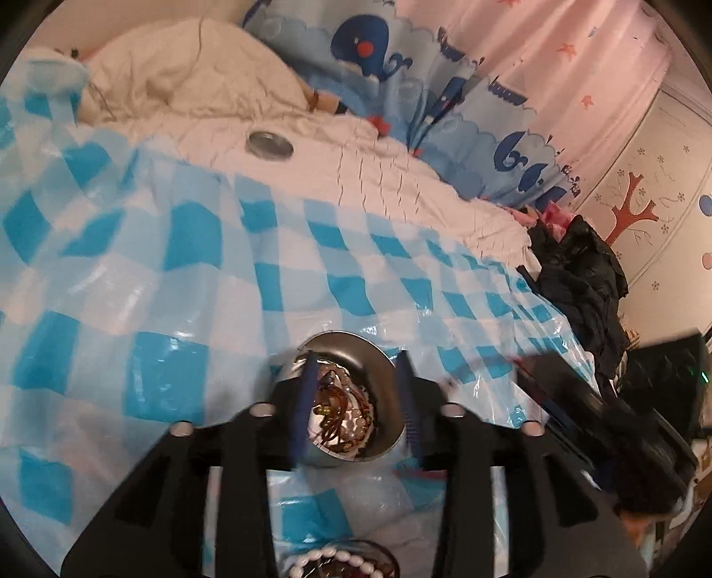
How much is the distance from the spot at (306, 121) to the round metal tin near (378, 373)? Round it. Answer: About 65 centimeters, straight-line.
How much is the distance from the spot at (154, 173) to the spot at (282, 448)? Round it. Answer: About 25 centimeters, straight-line.
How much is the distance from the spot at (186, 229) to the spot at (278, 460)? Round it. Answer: About 19 centimeters, straight-line.
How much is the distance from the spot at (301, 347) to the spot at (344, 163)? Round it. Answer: About 53 centimeters, straight-line.
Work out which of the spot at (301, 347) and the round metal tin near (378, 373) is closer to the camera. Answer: The spot at (301, 347) is the nearer one.
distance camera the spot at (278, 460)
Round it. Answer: Roughly 6 centimeters from the viewpoint.
